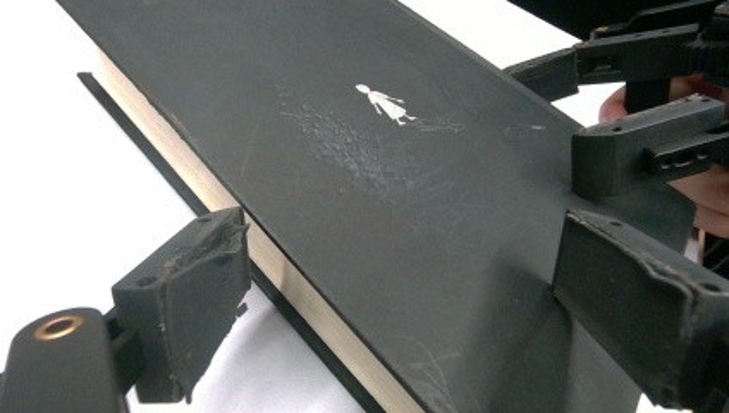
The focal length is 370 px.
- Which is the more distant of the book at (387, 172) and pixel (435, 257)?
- the book at (387, 172)
